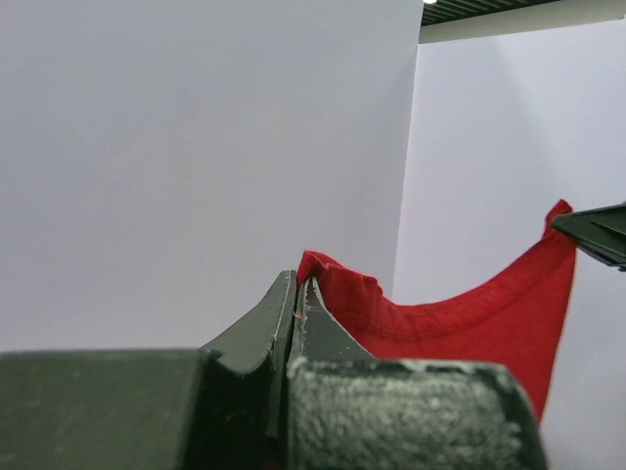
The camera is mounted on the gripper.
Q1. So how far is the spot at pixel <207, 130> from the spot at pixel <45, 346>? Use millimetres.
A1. About 489 mm apart.

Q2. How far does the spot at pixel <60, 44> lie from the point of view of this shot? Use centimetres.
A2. Roughly 55.9 cm.

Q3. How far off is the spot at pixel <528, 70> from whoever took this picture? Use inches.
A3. It's 32.2 in away.

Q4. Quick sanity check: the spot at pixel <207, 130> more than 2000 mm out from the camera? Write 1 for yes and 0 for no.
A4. 0

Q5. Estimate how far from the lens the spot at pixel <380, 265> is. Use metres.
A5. 1.178 m.

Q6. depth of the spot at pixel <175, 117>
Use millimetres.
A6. Maybe 690 mm.

